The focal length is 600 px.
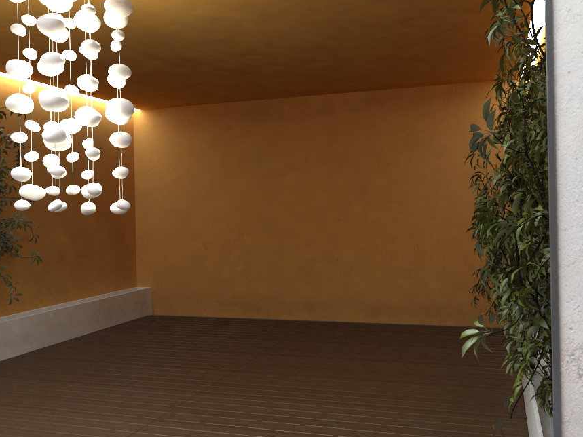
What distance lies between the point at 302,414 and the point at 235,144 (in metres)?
4.80

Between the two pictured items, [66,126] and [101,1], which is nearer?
[66,126]

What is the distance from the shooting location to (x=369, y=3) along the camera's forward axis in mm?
4448

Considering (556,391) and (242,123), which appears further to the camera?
(242,123)

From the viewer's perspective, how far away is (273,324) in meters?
7.82

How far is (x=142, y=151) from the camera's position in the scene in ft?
29.1

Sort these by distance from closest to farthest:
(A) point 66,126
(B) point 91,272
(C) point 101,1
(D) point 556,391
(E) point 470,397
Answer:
(D) point 556,391 → (A) point 66,126 → (C) point 101,1 → (E) point 470,397 → (B) point 91,272

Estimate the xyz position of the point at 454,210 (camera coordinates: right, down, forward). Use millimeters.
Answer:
(2022, -106, 7424)

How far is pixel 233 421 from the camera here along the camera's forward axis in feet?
13.8

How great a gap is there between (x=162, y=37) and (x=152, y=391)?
3004 millimetres

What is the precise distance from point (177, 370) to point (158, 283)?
3.34 m

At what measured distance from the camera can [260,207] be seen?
27.1 ft

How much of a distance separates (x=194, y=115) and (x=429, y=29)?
4.31 meters

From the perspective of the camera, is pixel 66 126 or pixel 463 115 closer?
pixel 66 126

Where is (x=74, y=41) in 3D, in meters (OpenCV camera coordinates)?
(-1.90, -1.56, 5.32)

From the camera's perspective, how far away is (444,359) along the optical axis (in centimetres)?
578

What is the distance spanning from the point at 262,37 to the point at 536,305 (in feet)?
12.2

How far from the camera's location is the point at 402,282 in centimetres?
765

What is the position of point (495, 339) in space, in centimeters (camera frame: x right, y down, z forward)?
(224, 133, 657)

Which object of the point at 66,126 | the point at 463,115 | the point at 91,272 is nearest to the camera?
the point at 66,126

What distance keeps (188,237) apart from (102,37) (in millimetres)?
3894

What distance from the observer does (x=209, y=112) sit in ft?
27.9

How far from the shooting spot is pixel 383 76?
690 centimetres
